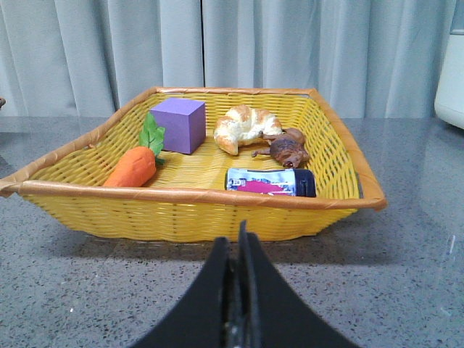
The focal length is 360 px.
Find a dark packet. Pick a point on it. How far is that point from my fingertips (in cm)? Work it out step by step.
Where the fingertips would meet: pixel (238, 263), depth ~ 11.7 cm
Dark packet: pixel (272, 182), depth ~ 31.0 cm
Forward = object depth - fingertip depth = 31.0 - 11.7 = 19.3 cm
Right of the fingertips ~ 3.4 cm
Down from the fingertips ~ -1.7 cm
Total distance = sqrt(forward**2 + right**2 + down**2) = sqrt(19.3**2 + 3.4**2 + (-1.7)**2) = 19.7 cm
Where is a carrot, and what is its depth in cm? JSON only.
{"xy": [132, 169], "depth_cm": 38.4}
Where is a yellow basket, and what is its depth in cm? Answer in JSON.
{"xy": [196, 210], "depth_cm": 26.5}
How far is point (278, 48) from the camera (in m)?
0.71
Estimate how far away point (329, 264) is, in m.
0.28
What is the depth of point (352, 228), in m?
0.33
